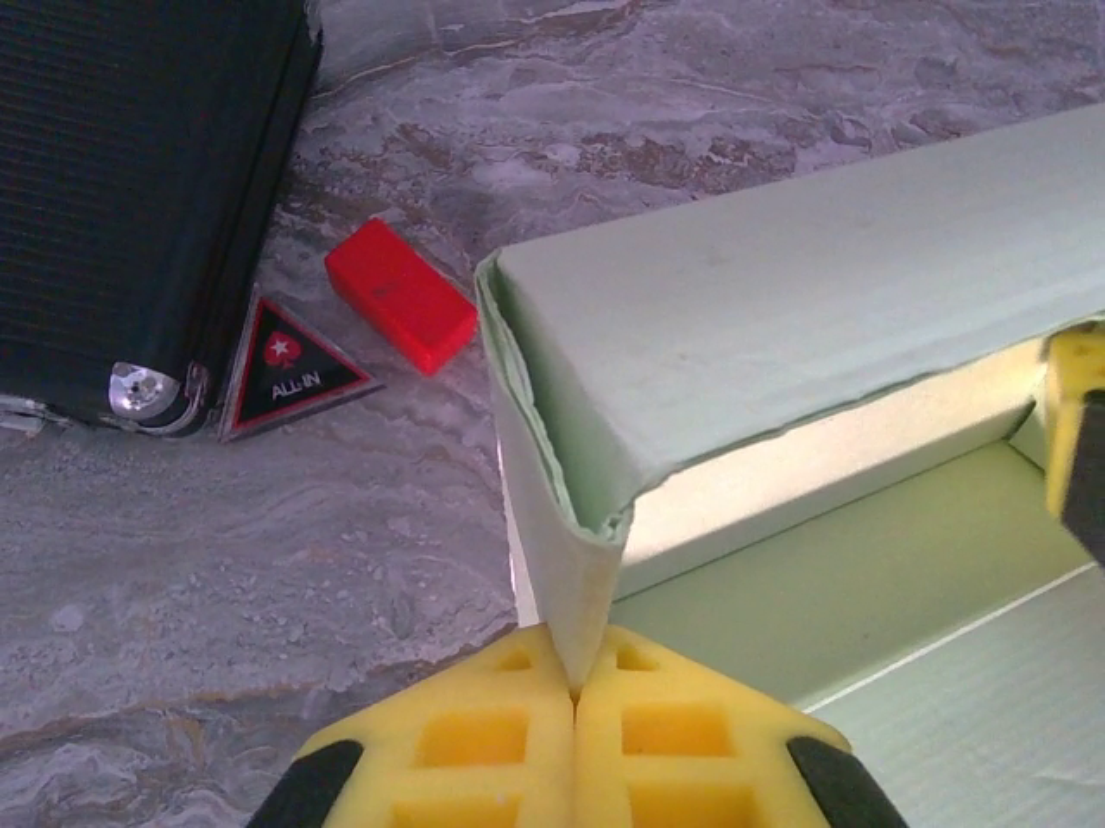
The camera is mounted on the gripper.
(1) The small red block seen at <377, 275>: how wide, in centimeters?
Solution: I'd estimate 3.4 centimeters.
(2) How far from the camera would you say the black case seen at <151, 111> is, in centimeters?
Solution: Maybe 23.7 centimeters.
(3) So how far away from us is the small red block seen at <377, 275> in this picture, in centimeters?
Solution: It's roughly 27.6 centimeters from the lens.
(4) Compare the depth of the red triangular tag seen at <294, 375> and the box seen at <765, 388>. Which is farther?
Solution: I'd go with the red triangular tag.
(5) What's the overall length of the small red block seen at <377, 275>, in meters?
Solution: 0.064 meters or so.
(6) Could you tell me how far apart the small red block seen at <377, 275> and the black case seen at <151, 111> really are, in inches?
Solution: Roughly 3.7 inches in a straight line.
